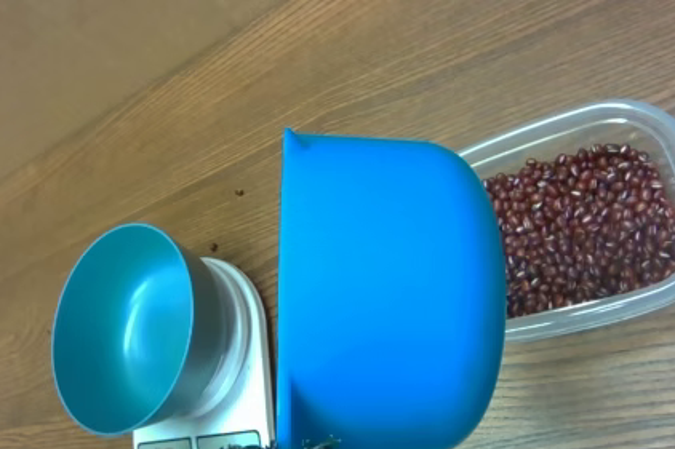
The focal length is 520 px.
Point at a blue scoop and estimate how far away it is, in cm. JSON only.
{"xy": [391, 250], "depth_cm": 9.5}
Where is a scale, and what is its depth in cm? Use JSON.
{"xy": [178, 445], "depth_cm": 45.0}
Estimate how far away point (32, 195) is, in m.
0.713
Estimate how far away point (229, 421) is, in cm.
42.5
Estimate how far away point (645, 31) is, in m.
0.337
